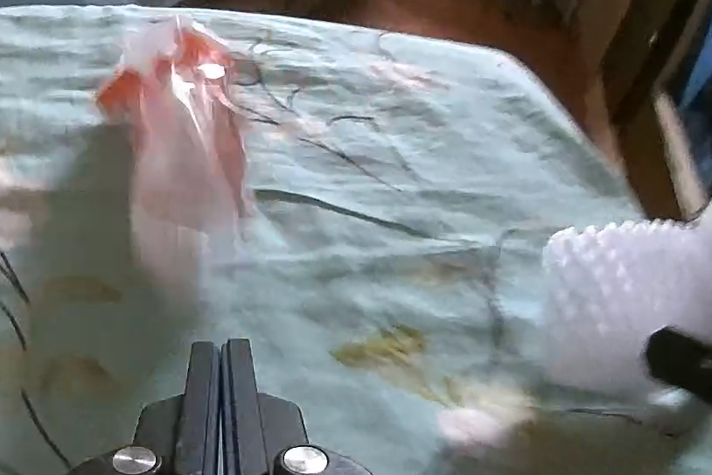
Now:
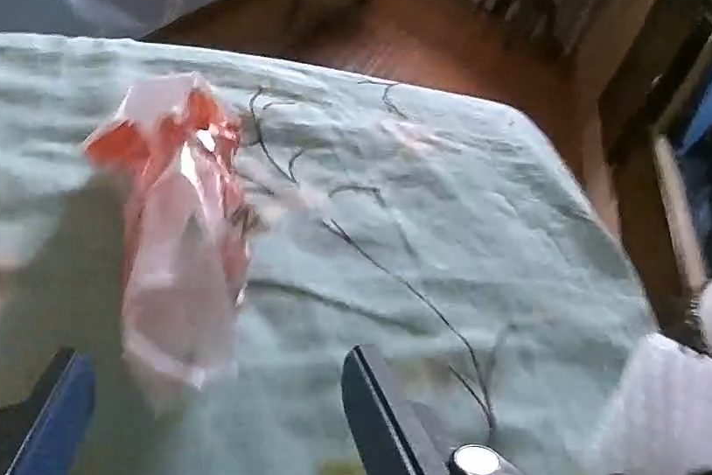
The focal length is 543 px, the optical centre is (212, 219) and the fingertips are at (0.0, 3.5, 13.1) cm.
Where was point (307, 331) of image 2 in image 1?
[314, 233]
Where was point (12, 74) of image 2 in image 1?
[29, 38]
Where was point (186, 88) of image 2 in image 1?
[173, 26]
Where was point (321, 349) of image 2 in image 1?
[328, 248]
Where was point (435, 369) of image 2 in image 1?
[437, 266]
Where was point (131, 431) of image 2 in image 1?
[155, 319]
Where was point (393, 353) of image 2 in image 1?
[397, 252]
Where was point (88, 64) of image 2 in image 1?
[99, 26]
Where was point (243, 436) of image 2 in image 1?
[259, 321]
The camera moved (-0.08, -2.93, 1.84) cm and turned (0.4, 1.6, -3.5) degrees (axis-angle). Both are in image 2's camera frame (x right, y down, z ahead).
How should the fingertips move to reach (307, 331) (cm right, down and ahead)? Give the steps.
In image 1: (314, 233)
Lens distortion: small
With the camera's turn undone = (314, 233) rotated by (-0.4, -1.6, 3.5) degrees = (297, 242)
Parallax in y = 242 - 331 = -89 px
Pixels from centre = 242 - 219 = 23 px
Depth = (focal length * move down - pixels from centre * move ahead) / parallax = (543 * (-2.93) - 23 * 1.84) / (-89) = (-1590.99 - 42.32) / (-89) = -1633.31 / (-89) = 18.4 cm
Right of the camera ≈ 3.3 cm
Down from the camera ≈ 3.9 cm
From the fingertips = (right, down, depth) - fingertips = (3.3, 3.9, 18.4) - (0.0, 3.5, 13.1) = (3.3, 0.4, 5.3) cm
Between the fingers? no
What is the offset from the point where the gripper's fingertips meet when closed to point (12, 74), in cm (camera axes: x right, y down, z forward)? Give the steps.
In image 1: (29, 38)
Lens distortion: too large to triangulate
Depth ≈ 24.0 cm
Right of the camera ≈ -9.5 cm
Down from the camera ≈ -6.9 cm
From the fingertips = (right, down, depth) - fingertips = (-9.5, -6.9, 24.0) - (0.0, 3.5, 13.1) = (-9.5, -10.4, 10.9) cm
Between the fingers? no
